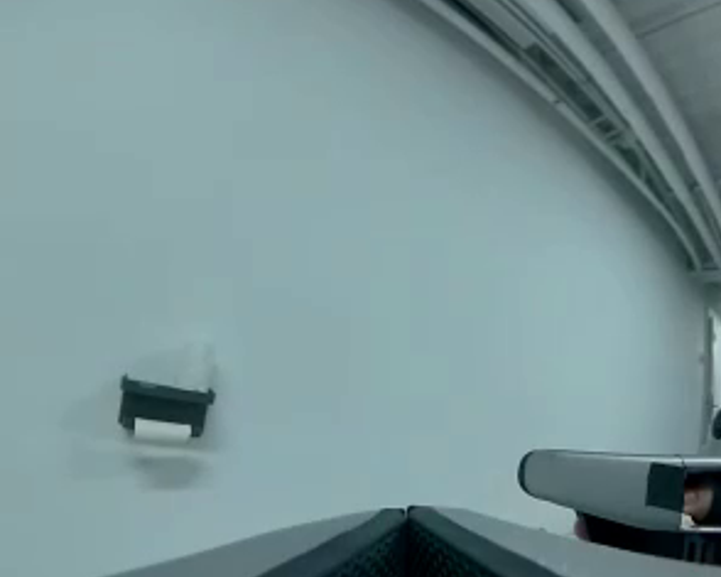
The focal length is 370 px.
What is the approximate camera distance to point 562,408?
141.6 centimetres

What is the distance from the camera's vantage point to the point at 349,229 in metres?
1.011

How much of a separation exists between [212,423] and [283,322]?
0.280 meters

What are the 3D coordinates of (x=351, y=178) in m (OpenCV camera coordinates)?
(-0.027, -0.314, 1.039)

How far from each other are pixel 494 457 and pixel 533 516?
405 millimetres

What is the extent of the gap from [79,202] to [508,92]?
5.543ft

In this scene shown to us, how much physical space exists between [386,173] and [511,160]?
0.685 metres

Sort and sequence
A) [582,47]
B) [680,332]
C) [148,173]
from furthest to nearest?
[680,332], [582,47], [148,173]

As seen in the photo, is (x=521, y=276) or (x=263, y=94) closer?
(x=263, y=94)

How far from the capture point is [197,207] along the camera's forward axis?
820 millimetres

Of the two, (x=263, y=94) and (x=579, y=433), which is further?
(x=579, y=433)

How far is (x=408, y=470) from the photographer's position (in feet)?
3.235

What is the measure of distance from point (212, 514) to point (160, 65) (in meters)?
1.059

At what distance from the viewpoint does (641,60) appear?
46.85 inches

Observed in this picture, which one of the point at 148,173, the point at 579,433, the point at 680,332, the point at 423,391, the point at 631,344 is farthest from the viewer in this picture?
the point at 680,332

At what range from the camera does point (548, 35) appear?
4.450 feet

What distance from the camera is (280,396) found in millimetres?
850

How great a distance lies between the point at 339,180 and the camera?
101.9cm

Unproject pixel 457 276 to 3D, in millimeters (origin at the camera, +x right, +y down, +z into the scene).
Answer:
(318, -43, 1191)

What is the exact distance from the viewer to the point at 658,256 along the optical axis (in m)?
2.394

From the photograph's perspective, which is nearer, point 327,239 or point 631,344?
point 327,239

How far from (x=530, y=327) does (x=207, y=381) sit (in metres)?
1.177

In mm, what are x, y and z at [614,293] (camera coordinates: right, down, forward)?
(1452, 10, 1833)
